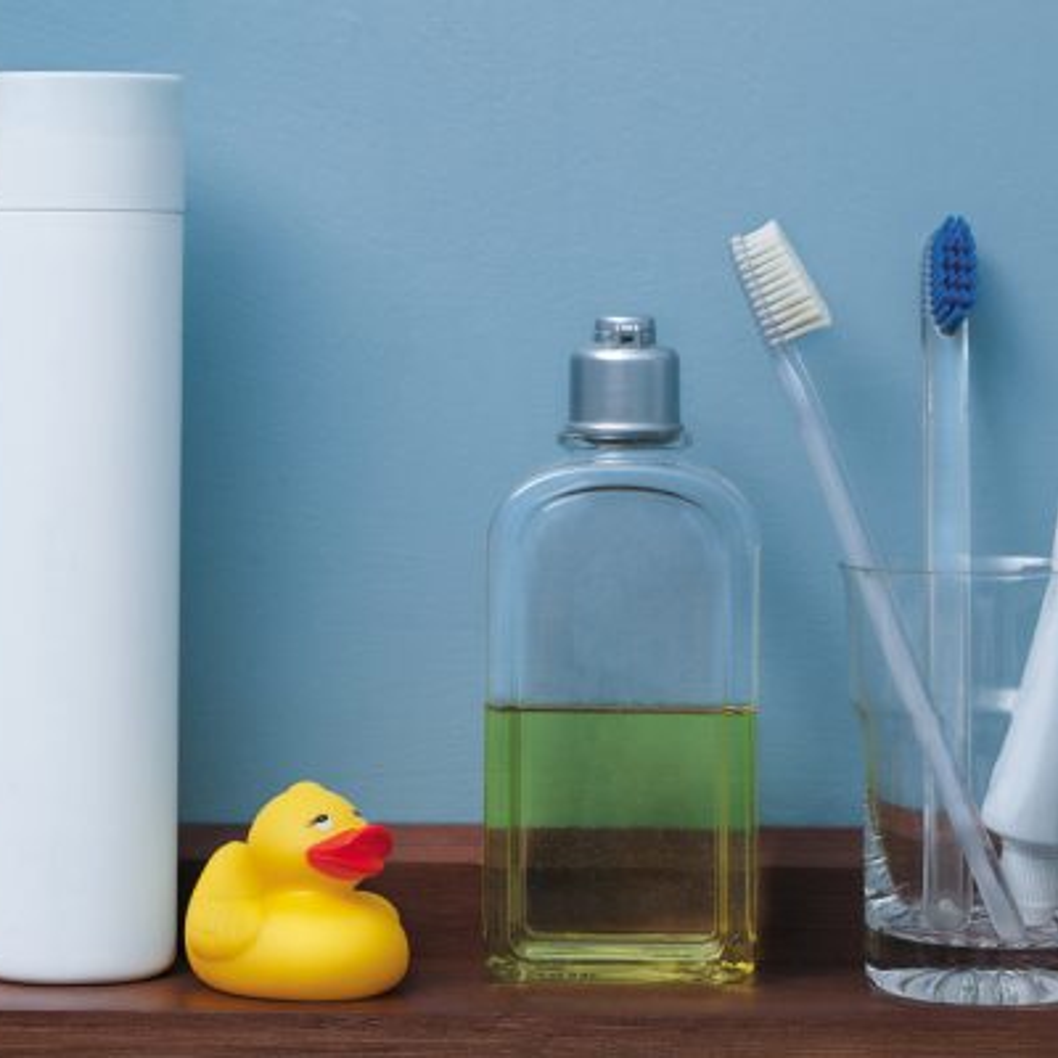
Report the depth value at the blue toothbrush at (x=948, y=535). A rough figure will do.
=> Approx. 0.95 m.
Need depth of the glass cologne bottle at (x=622, y=694) from the camera. A rough figure will do.
=> Approx. 0.93 m.
Is the breadth of the glass cologne bottle at (x=622, y=694) smaller than 0.03 m? Return a boolean.
=> False
distance the toothbrush at (x=778, y=331) and the glass cologne bottle at (x=622, y=694)
A rough figure will do.
=> Approx. 0.10 m.
